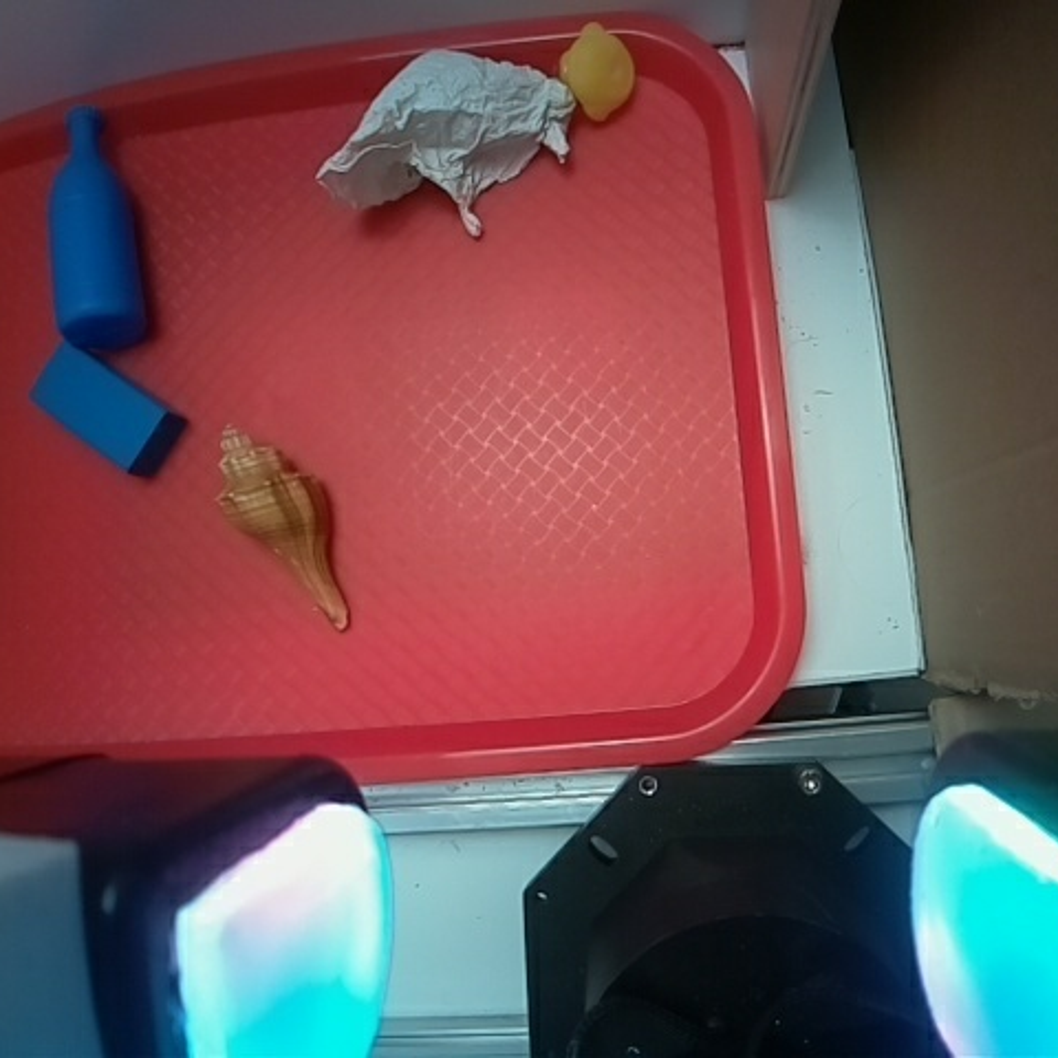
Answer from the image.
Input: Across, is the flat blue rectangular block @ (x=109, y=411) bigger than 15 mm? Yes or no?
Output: Yes.
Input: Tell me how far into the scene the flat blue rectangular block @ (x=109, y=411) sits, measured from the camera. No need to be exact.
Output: Around 29 cm.
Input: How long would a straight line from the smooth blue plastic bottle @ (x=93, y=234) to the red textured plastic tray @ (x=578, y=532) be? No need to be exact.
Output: Around 24 cm.
